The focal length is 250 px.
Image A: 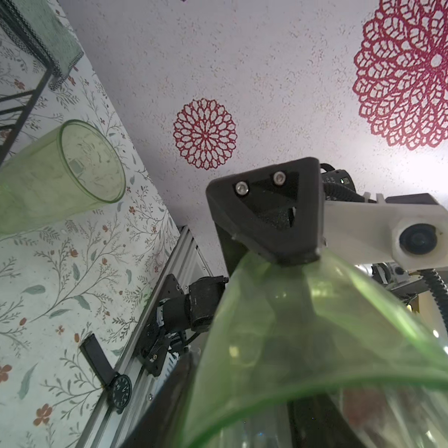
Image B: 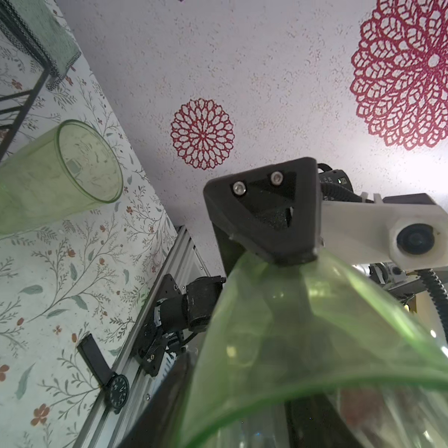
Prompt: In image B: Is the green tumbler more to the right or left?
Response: left

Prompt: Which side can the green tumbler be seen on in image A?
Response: left

